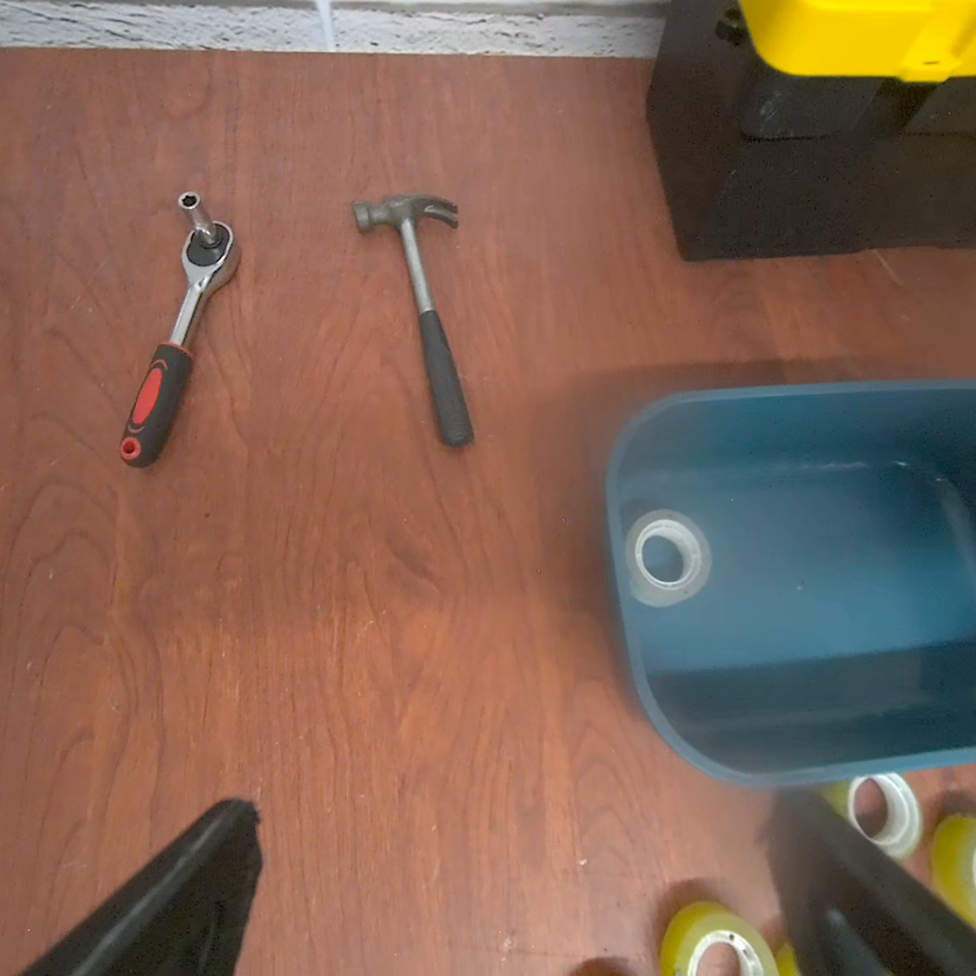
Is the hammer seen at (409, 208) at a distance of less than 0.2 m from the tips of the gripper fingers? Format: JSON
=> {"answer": false}
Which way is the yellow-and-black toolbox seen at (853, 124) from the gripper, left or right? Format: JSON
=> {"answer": "right"}
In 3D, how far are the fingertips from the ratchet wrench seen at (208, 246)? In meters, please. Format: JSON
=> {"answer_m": 0.363}
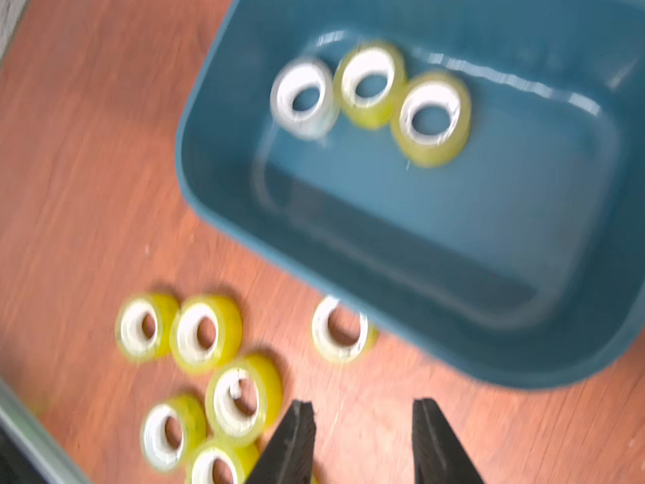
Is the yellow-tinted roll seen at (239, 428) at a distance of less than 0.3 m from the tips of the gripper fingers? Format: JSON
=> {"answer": true}
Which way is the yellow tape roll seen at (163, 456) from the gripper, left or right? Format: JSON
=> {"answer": "left"}
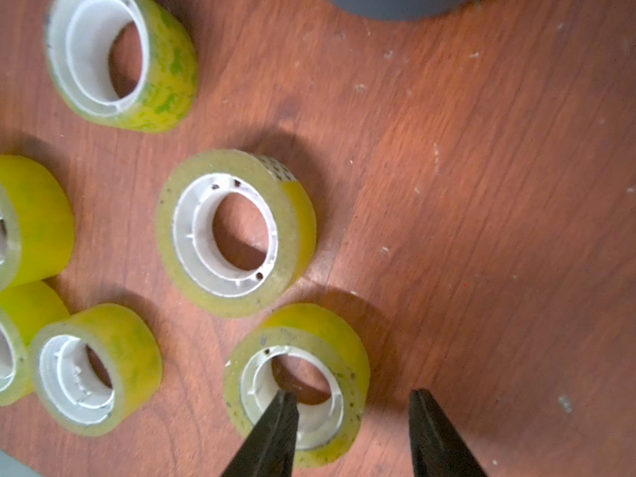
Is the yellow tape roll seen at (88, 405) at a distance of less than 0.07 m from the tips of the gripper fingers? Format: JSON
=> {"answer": false}
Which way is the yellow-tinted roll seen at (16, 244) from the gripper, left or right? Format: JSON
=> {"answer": "left"}
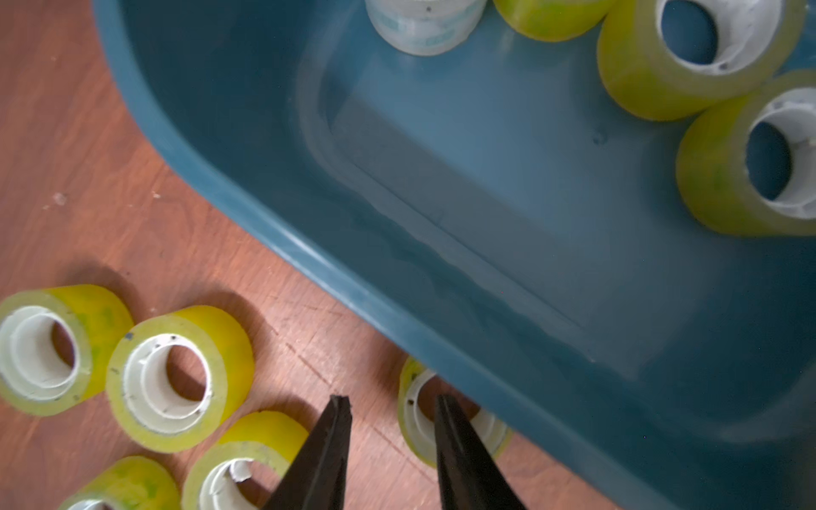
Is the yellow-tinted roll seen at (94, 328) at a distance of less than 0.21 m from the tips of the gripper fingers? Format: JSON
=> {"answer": true}
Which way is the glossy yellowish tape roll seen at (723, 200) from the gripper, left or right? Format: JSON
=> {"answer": "right"}
